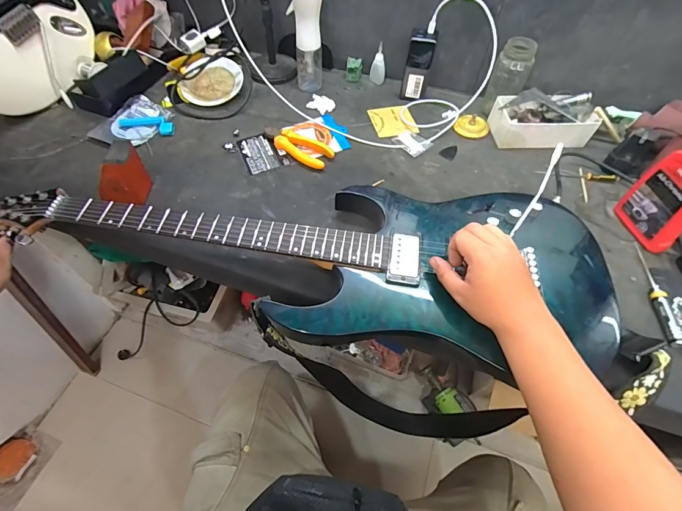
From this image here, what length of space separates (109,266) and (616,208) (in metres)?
1.22

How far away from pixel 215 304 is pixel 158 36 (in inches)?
28.38

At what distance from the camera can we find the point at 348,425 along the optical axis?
109.8cm

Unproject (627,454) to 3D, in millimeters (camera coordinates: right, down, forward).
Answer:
(247, 172, 308)

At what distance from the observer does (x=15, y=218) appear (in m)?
0.55

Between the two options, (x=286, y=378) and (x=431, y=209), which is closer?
(x=431, y=209)

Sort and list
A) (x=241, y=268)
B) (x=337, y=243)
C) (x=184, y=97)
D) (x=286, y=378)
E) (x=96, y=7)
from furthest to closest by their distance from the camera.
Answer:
(x=96, y=7) → (x=184, y=97) → (x=286, y=378) → (x=241, y=268) → (x=337, y=243)

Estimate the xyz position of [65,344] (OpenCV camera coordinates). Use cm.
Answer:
(-79.2, 25.6, 98.1)

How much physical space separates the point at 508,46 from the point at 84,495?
1599mm

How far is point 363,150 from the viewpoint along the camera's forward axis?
2.290ft

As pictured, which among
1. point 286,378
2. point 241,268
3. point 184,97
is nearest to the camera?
point 241,268

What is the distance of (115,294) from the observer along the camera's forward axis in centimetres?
108.5

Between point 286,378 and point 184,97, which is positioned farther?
point 184,97

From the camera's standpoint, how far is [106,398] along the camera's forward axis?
1.16 m

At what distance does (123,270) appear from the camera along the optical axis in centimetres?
104.5

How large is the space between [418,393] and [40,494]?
3.883 feet

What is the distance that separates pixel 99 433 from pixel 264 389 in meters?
0.86

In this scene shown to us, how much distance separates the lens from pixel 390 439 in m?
1.08

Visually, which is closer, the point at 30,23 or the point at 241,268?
the point at 241,268

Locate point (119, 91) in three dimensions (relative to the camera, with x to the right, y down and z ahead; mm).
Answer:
(-473, -349, 739)

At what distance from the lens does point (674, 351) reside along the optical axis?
0.48 m

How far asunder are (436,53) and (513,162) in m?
0.29

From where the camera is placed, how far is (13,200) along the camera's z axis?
22.09 inches
